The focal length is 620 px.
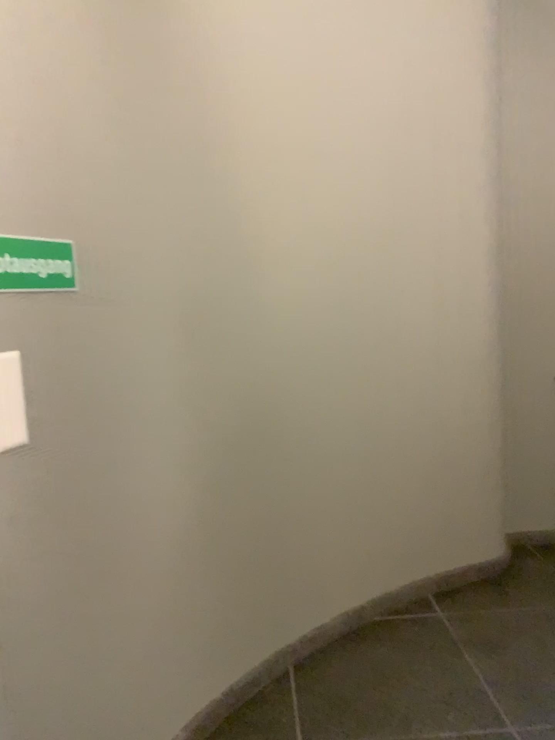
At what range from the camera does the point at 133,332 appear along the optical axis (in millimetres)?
1728

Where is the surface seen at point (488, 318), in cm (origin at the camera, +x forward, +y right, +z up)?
(304, 104, 21)

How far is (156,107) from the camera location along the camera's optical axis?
179 cm

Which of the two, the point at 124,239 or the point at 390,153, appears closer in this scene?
the point at 124,239

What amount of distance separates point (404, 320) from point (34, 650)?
1.92 m

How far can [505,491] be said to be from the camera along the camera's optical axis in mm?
3107

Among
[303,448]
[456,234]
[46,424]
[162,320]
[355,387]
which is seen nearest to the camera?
[46,424]

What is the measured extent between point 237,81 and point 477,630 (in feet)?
7.54

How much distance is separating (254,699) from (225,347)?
1.24 metres

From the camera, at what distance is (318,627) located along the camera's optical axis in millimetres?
2502

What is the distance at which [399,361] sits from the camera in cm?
273

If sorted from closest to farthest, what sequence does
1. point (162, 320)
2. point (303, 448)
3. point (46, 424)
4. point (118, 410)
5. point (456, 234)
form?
point (46, 424), point (118, 410), point (162, 320), point (303, 448), point (456, 234)

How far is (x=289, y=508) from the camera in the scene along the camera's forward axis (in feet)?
7.81

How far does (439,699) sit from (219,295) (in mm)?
1553

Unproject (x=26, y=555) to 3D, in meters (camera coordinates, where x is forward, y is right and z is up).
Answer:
(1.39, -0.56, -0.43)

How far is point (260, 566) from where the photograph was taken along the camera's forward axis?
2287 mm

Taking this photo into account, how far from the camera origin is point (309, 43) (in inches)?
90.0

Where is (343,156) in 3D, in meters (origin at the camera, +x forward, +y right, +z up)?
(2.47, 0.27, 0.82)

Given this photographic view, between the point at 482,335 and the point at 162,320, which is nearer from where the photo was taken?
the point at 162,320

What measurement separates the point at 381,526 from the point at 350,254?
3.92 ft

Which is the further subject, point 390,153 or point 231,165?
point 390,153

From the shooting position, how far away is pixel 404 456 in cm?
280

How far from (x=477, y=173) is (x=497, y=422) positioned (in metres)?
1.19
